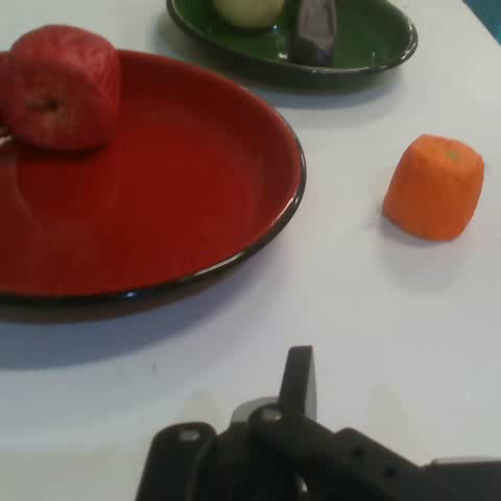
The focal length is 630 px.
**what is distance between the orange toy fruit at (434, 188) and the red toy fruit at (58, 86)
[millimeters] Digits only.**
229

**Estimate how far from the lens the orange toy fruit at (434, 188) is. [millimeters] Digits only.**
386

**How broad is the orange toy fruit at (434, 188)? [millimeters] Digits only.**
58

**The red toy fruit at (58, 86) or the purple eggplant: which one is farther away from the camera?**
purple eggplant

